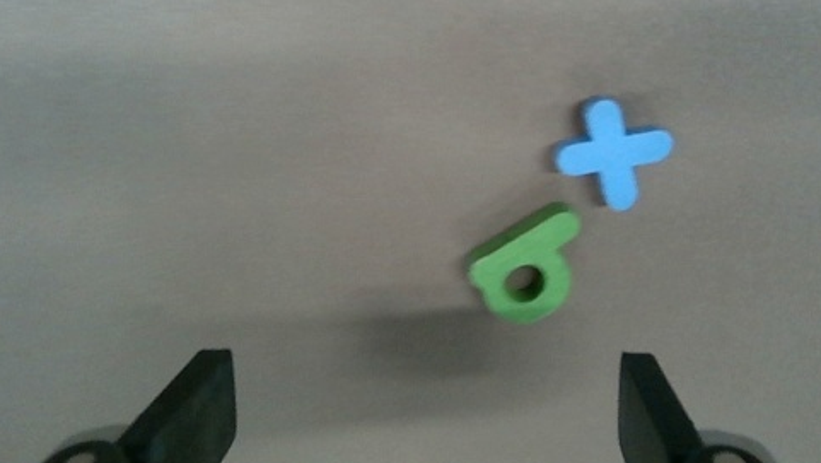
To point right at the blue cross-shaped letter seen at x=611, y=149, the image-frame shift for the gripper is up.
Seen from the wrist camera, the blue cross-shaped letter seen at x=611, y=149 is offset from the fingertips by 4.7 cm right.
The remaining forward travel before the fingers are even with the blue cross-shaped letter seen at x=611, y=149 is 1.1 cm.
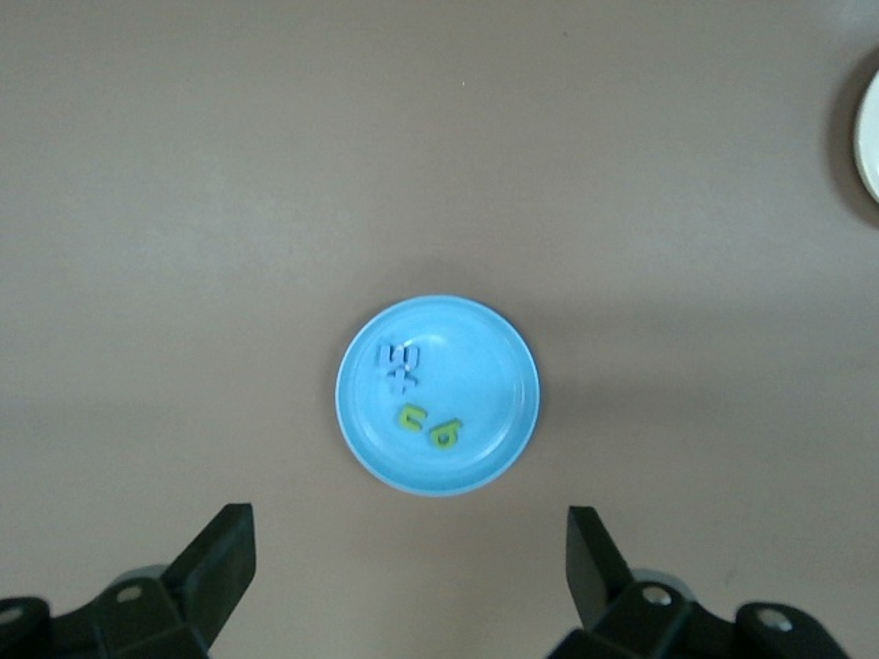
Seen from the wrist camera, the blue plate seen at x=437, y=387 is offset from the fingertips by 0.3 cm right.
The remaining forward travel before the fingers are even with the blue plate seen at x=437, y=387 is 37.8 cm.
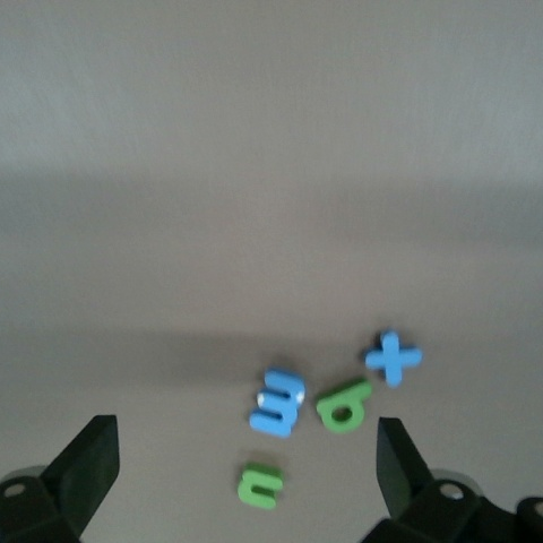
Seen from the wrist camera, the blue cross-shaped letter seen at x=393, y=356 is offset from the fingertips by 7.3 cm right.
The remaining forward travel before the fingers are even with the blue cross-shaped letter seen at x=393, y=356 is 7.0 cm.
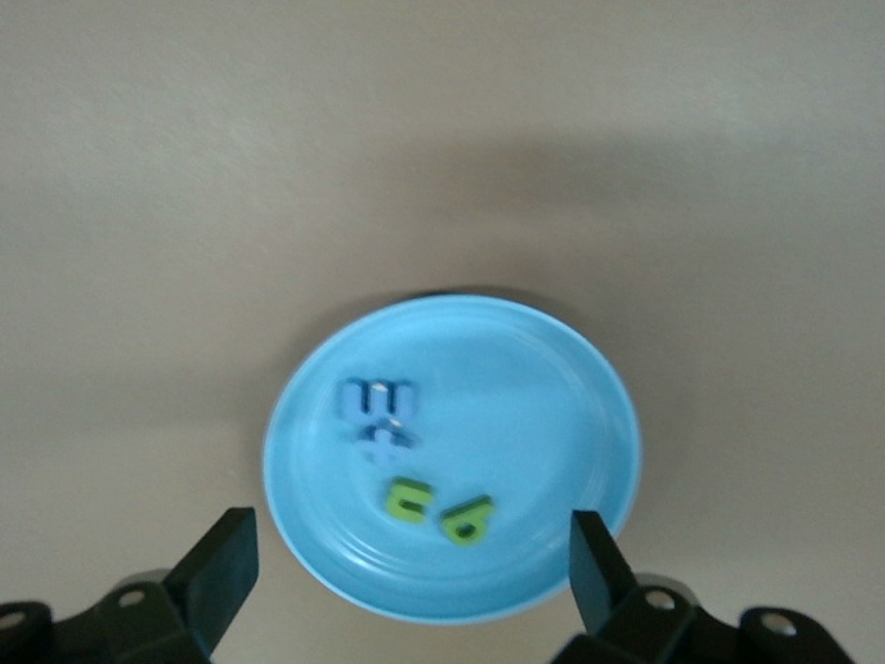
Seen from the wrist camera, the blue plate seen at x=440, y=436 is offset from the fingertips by 0.6 cm right.
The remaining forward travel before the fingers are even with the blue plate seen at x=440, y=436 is 13.9 cm.
